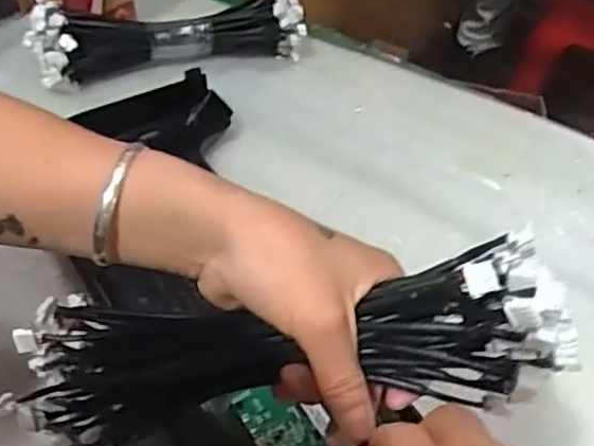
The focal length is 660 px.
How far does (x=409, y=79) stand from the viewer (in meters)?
0.698

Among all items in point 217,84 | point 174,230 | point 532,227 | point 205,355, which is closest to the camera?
point 174,230

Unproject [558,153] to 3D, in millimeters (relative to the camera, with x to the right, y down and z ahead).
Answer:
(243, -65, 617)

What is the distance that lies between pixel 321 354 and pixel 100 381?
0.408ft

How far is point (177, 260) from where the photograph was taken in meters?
0.288

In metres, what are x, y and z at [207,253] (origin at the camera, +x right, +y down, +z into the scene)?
(-0.038, 0.013, 0.280)

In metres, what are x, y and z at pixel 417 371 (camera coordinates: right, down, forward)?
(0.052, 0.064, 0.282)

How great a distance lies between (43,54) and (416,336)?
0.469 meters

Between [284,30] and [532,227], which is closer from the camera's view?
[532,227]

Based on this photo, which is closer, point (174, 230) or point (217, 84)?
point (174, 230)

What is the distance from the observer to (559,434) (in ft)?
1.371

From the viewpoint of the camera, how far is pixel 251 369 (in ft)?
0.981

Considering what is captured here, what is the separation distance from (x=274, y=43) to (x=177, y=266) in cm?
43.8

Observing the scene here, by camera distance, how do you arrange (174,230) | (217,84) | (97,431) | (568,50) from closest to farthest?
(174,230), (97,431), (217,84), (568,50)

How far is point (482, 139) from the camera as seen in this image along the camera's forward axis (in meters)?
0.637

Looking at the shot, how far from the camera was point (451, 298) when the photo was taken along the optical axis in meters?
0.256

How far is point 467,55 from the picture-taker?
201.3 centimetres

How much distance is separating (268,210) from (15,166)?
11.1 cm

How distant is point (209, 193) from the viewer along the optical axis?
27.4 cm

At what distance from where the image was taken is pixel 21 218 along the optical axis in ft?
0.950

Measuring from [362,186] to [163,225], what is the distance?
13.11 inches

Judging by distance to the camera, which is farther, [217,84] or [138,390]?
[217,84]

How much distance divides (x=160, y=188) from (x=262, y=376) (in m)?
0.098
